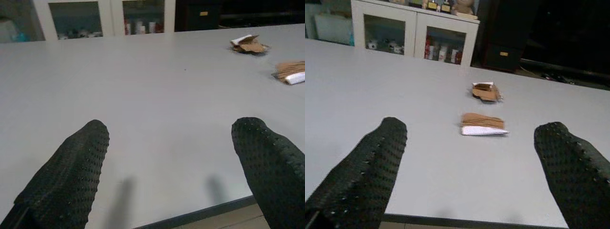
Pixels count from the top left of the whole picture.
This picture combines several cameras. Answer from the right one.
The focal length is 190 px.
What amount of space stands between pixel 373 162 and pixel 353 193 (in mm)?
12

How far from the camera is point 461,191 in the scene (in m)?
0.24

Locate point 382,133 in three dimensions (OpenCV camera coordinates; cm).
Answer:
(-3.1, 0.8, 8.0)

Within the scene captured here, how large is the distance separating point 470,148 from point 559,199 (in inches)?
9.72

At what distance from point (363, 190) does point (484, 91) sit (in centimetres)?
49.2

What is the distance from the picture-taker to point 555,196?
8.4 cm

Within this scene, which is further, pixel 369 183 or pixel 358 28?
pixel 358 28

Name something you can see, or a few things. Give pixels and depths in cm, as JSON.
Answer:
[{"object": "wrapper", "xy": [485, 91], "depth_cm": 53.1}, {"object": "flat packet", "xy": [482, 124], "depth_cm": 37.9}]

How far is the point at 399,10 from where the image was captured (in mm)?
1019

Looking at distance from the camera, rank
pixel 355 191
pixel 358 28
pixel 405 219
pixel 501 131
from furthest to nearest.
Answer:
pixel 358 28 → pixel 501 131 → pixel 405 219 → pixel 355 191

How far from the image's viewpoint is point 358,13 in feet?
3.34

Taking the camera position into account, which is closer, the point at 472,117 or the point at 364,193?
the point at 364,193

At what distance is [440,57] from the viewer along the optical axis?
3.912ft

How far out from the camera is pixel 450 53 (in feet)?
3.87

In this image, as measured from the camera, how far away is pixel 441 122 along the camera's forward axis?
37.8 centimetres

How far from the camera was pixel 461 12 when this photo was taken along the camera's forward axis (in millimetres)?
1276

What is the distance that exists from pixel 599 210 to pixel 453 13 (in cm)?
139.9

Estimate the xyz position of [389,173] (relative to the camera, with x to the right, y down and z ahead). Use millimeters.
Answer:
(-28, 25, 78)
